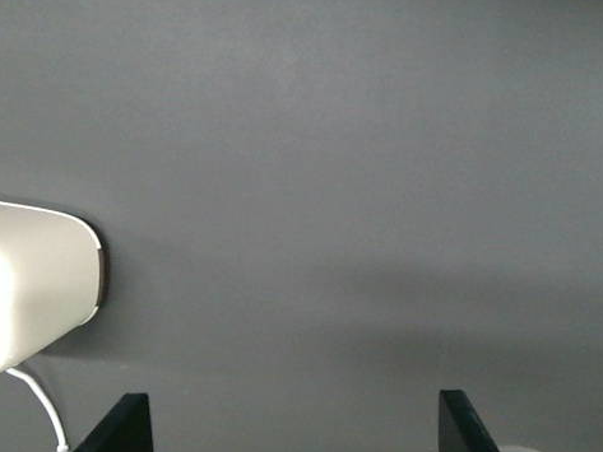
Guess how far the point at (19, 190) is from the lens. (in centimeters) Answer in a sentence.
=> The point at (19, 190) has a depth from the camera of 58.2 cm.
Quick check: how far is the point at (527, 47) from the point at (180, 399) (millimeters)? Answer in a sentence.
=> The segment joining the point at (527, 47) and the point at (180, 399) has a length of 559 mm.
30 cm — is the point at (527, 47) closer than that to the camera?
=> No.
